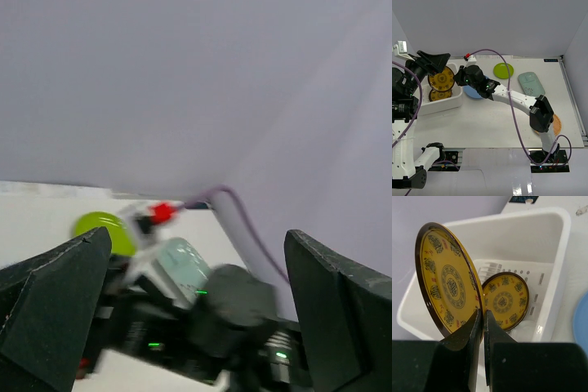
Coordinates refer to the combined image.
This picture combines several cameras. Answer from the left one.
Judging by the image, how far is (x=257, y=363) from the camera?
28.4 cm

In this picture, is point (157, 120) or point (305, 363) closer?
point (305, 363)

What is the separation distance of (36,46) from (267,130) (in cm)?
70.1

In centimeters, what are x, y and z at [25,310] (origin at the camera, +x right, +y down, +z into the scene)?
(-4.5, 3.0, 8.4)

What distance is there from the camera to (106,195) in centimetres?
88.6

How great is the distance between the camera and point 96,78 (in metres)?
0.63

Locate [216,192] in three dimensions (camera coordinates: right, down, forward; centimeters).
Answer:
(7.7, -1.3, 117.9)

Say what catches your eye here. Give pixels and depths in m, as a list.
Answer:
- mint plate (183,262): 0.841 m
- lime plate (122,239): 0.787 m

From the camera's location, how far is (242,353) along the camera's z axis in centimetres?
27.2

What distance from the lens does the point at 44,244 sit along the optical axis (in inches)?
26.26

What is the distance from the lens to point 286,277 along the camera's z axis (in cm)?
96.4

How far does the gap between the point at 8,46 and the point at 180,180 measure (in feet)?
2.01

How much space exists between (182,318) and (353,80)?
82.8 cm

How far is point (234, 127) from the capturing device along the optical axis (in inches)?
37.33

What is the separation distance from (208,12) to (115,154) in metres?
0.40

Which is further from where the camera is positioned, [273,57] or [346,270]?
[273,57]

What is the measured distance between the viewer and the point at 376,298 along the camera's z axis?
68mm

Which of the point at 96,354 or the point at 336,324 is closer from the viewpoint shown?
the point at 336,324
